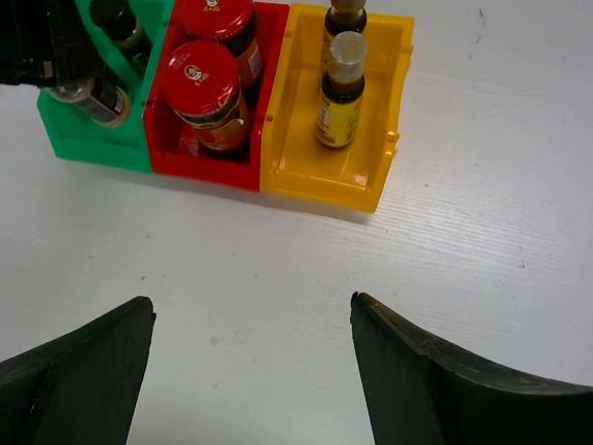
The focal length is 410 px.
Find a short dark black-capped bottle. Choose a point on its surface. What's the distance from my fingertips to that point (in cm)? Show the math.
Where the fingertips would meet: pixel (251, 302), depth ≈ 14.9 cm
Short dark black-capped bottle: pixel (113, 15), depth ≈ 38.5 cm
Ahead = object depth - fingertip depth = 38.5 - 14.9 = 23.6 cm
Right of the fingertips ≈ -14.0 cm
Down from the fingertips ≈ -24.3 cm
Straight-line distance = √(ahead² + right² + down²) = √(23.6² + (-14.0)² + (-24.3)²) = 36.7 cm
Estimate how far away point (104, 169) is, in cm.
48.3
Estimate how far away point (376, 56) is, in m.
0.41
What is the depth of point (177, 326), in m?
0.44
